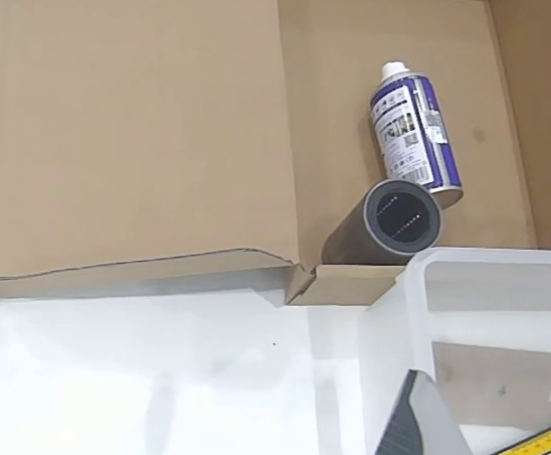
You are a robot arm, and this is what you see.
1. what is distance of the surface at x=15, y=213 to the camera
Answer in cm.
31.5 cm
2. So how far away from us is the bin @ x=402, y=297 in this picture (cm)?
28.3 cm
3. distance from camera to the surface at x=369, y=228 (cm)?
31.4 cm
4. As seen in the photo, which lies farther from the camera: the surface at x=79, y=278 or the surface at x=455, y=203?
the surface at x=455, y=203
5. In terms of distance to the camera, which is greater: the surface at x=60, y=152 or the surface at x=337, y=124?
the surface at x=337, y=124
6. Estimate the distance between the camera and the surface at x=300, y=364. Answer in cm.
34.2 cm
